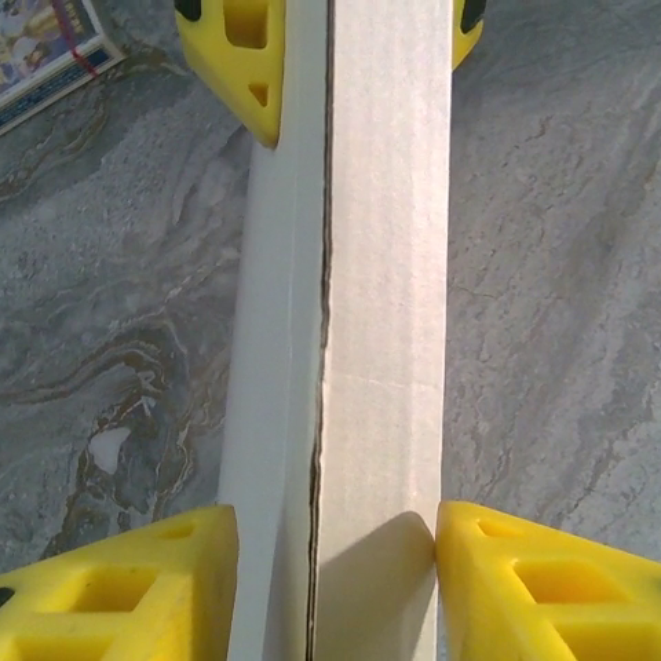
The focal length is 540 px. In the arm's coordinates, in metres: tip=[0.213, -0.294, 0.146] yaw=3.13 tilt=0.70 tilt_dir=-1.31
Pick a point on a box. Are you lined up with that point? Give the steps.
Box: pixel (24, 51)
Where the gripper would land, going straight down: (333, 534)
Gap right in the picture ≈ -0.186 m
Gap up in the picture ≈ 0.216 m
Picture right, in the arm's axes = (cos(yaw), sin(yaw)) = (cos(3.13), sin(3.13)) = (-1.000, 0.012)
Picture up, in the arm's axes = (-sin(yaw), cos(yaw)) = (-0.012, -1.000)
Move = gap right × picture right + gap up × picture up = -0.186 × (-1.000, 0.012) + 0.216 × (-0.012, -1.000) = (0.183, -0.218) m
New position = tip + move = (0.213, -0.294) + (0.183, -0.218) = (0.396, -0.512) m
Distance to move = √(0.183² + (-0.218)²) = 0.285 m
Lined up (within 0.02 m)? 0.285 ≥ 0.02, so no
